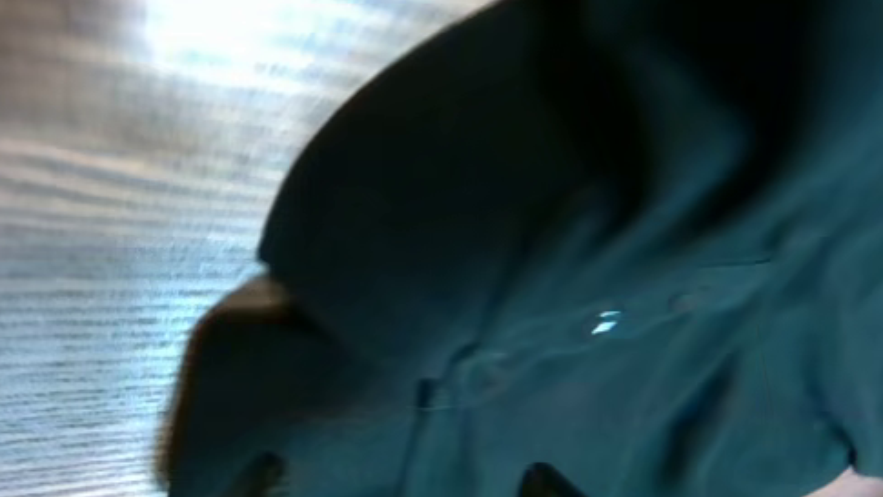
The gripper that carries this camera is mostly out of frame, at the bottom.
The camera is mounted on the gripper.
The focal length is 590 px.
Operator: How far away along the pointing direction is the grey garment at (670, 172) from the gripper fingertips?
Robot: 3 in
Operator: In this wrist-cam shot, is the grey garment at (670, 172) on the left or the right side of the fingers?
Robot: Right
